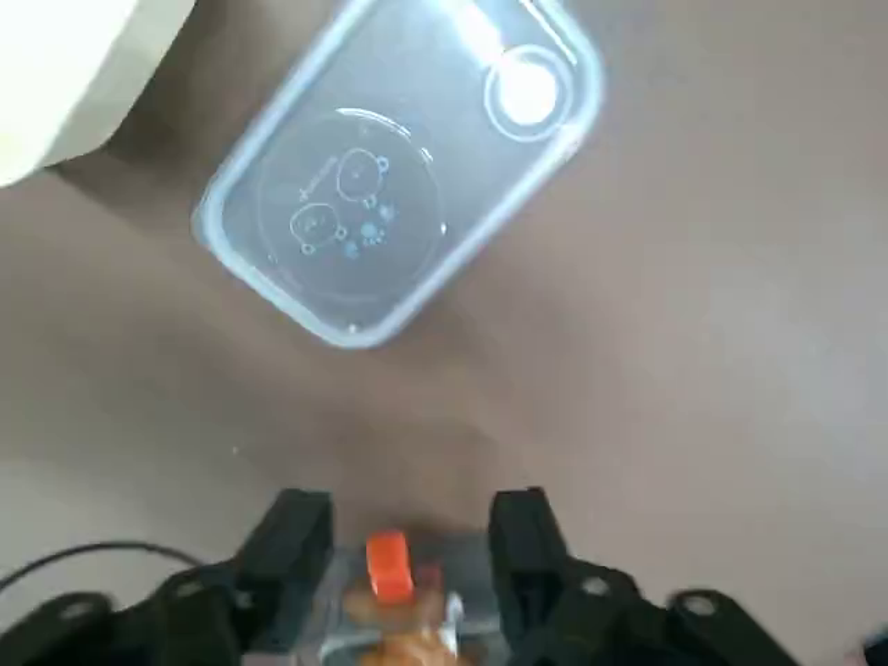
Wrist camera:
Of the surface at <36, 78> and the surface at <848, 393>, the surface at <36, 78> is higher.
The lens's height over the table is 26.7 cm.
